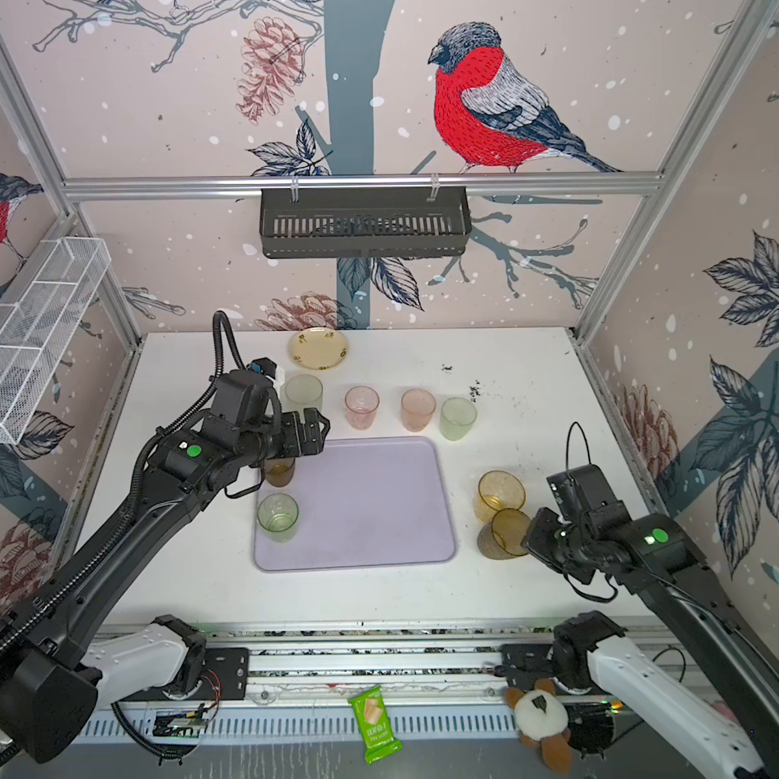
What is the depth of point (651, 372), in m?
1.117
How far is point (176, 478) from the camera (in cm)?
49.9
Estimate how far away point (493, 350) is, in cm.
119.5
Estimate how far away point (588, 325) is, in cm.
121.7
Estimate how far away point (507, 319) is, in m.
1.237
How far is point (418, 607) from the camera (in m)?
0.812
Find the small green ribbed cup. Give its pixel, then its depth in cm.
(277, 512), 90.7 cm
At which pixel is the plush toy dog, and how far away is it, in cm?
(542, 719), 68.0 cm
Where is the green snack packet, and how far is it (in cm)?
(370, 709), 70.1 cm
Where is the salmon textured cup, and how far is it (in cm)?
(418, 404), 99.8 cm
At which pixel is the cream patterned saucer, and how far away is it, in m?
(315, 348), 1.193 m
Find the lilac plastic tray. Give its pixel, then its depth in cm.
(384, 502), 93.7 cm
